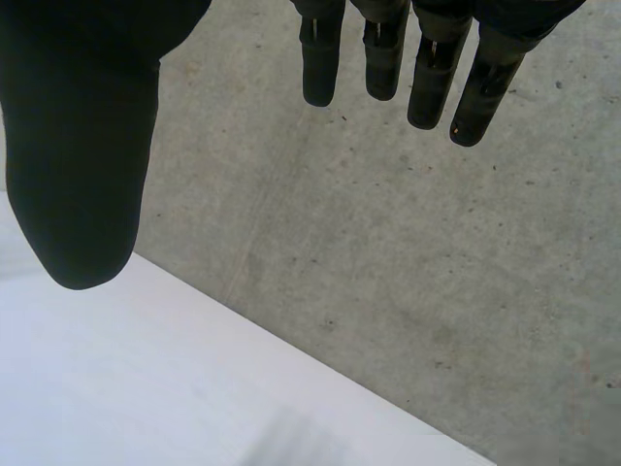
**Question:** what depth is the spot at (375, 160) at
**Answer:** The camera is 67.0 centimetres from the spot at (375, 160).

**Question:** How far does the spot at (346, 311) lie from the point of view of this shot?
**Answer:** Maybe 70.3 centimetres.

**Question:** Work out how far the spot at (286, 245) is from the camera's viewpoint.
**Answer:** Somewhere near 72.9 centimetres.

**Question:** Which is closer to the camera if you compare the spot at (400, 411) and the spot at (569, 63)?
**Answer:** The nearer one is the spot at (569, 63).

